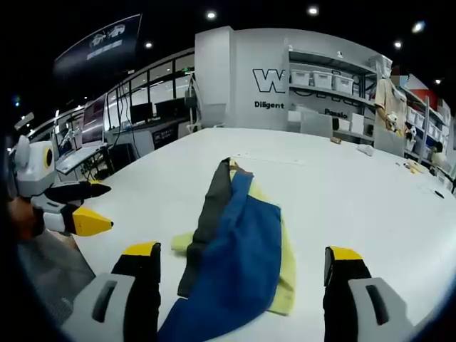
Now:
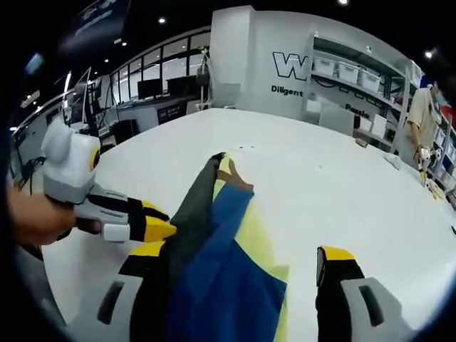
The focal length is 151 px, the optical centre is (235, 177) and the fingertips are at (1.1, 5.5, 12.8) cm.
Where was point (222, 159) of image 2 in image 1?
[230, 161]
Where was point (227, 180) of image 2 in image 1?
[237, 169]
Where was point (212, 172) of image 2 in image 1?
[225, 168]
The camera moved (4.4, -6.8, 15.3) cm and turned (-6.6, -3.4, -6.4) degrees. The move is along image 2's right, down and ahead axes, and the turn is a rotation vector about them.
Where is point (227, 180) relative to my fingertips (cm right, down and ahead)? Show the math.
Same point in image 1: (237, 169)
Lens distortion: small
With the camera's turn undone = (237, 169) rotated by (6.6, 3.4, 6.4) degrees = (248, 152)
Disparity in y = 152 − 180 = -28 px
Pixels from centre = 152 − 177 = -25 px
Depth = (focal length × move down − pixels from centre × move ahead) ÷ disparity = (151 × (-6.8) − (-25) × 15.3) ÷ (-28) = (-1026.8 − (-382.5)) ÷ (-28) = -644.3 ÷ (-28) = 23.0 cm
Right of the camera = (x − centre x) × depth ÷ focal length = (227 − 235) × 23.0 ÷ 151 = -1.2 cm
Down from the camera = (y − centre y) × depth ÷ focal length = (180 − 177) × 23.0 ÷ 151 = 0.5 cm
From the fingertips = (right, down, depth) − fingertips = (-1.2, 0.5, 23.0) − (1.1, 5.5, 12.8) = (-2.3, -5.0, 10.2) cm
Between the fingers? no
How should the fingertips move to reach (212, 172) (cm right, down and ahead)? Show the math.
Same point in image 1: (225, 168)
Lens distortion: small
With the camera's turn undone = (225, 168) rotated by (6.6, 3.4, 6.4) degrees = (236, 150)
Disparity in x = 236 − 212 = 24 px
Pixels from centre = 236 − 235 = 1 px
Depth = (focal length × move right − pixels from centre × move ahead) ÷ disparity = (151 × 4.4 − 1 × 15.3) ÷ 24 = (664.4 − 15.3) ÷ 24 = 649.1 ÷ 24 = 27.0 cm
Right of the camera = (x − centre x) × depth ÷ focal length = (212 − 235) × 27.0 ÷ 151 = -4.1 cm
Down from the camera = (y − centre y) × depth ÷ focal length = (172 − 177) × 27.0 ÷ 151 = -0.9 cm
From the fingertips = (right, down, depth) − fingertips = (-4.1, -0.9, 27.0) − (1.1, 5.5, 12.8) = (-5.2, -6.4, 14.2) cm
Between the fingers? no
